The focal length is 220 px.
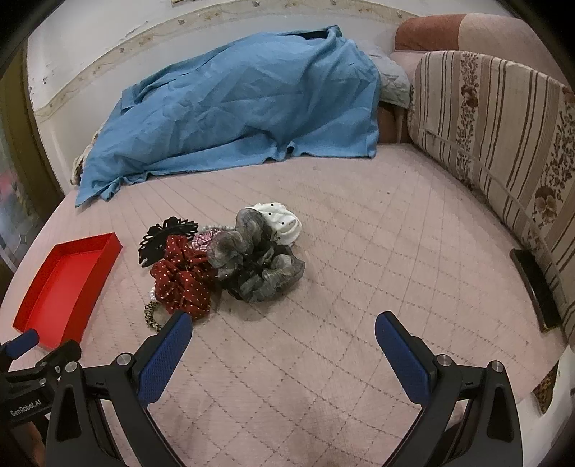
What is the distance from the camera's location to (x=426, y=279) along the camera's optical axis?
22.7 centimetres

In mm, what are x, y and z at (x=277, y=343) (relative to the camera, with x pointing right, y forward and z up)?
(-5, 201, -94)

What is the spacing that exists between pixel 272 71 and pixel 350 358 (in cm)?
59.8

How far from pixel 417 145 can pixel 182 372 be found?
75.9 centimetres

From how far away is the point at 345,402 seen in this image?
152 mm

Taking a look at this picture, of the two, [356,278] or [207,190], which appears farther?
[207,190]

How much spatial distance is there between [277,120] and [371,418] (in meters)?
0.591

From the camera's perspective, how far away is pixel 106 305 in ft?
0.783

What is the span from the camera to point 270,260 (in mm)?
242

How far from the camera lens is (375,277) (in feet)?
0.800

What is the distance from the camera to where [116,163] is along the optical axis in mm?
504

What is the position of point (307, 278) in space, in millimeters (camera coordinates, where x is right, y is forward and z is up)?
(28, 257, -37)

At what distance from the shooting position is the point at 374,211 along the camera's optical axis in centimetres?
33.2

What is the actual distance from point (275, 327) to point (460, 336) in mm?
204

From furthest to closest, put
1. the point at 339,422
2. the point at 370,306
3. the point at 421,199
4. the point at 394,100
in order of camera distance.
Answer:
the point at 394,100
the point at 421,199
the point at 370,306
the point at 339,422

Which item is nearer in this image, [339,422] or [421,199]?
[339,422]

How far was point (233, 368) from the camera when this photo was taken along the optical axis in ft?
0.604

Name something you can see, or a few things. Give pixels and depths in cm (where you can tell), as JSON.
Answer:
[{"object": "striped floral cushion", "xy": [503, 129]}, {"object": "grey scrunchie", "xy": [259, 259], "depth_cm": 23.6}]
